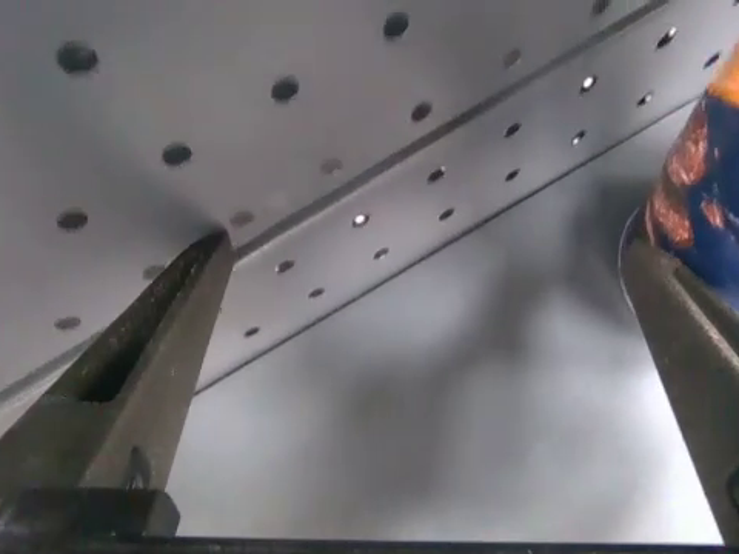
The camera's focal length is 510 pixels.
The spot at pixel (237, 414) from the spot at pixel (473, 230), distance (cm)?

approx. 10.0 cm

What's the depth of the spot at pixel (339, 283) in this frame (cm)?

approx. 15.9 cm

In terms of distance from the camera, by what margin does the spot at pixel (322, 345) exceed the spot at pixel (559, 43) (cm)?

approx. 5.2 cm

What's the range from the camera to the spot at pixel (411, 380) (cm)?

approx. 16.1 cm

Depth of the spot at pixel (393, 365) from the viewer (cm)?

approx. 16.4 cm

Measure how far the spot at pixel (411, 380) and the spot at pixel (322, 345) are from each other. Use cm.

approx. 3.2 cm

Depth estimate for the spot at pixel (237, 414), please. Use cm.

approx. 17.0 cm

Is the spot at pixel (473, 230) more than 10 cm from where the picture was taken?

yes

